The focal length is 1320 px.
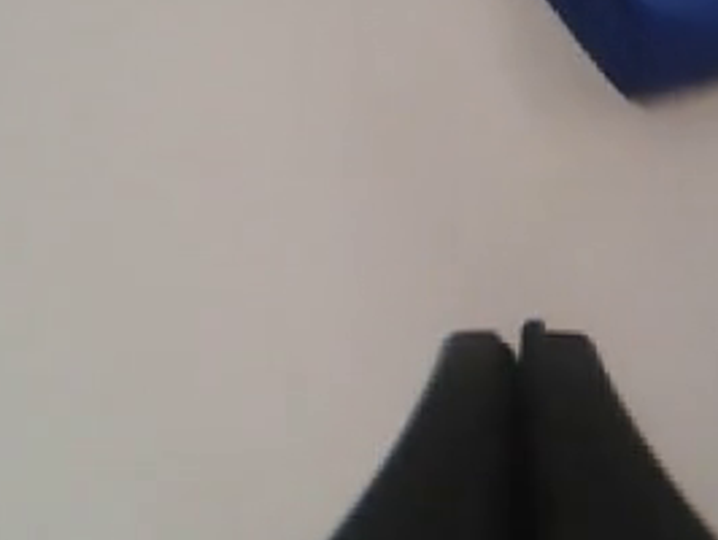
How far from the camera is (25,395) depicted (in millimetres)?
353

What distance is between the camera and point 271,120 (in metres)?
0.40

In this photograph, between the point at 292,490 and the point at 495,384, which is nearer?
the point at 495,384

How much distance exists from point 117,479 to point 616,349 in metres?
0.12

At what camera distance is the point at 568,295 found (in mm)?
348

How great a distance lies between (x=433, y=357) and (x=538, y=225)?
0.162 ft

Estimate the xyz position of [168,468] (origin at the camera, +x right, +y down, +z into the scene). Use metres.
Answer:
(-0.044, 0.046, 0.334)

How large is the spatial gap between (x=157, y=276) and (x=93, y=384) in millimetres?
34

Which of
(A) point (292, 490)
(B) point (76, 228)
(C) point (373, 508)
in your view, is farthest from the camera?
(B) point (76, 228)

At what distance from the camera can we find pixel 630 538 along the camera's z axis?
0.275 feet

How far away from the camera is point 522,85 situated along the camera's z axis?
0.39 metres

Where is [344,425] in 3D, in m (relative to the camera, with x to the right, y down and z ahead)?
(-0.003, 0.037, 0.335)

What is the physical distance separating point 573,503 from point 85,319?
28.8 cm

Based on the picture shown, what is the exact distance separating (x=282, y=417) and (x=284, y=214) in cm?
6.3

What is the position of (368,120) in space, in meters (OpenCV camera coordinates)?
(0.002, -0.044, 0.393)

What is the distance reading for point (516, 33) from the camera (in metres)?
0.41

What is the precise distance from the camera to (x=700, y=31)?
0.37 metres

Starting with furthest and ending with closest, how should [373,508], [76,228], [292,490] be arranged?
[76,228], [292,490], [373,508]

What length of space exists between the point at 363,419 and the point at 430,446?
0.24 meters

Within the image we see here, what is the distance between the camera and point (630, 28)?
0.37m

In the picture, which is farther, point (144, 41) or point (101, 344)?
point (144, 41)

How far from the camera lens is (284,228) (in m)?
0.37
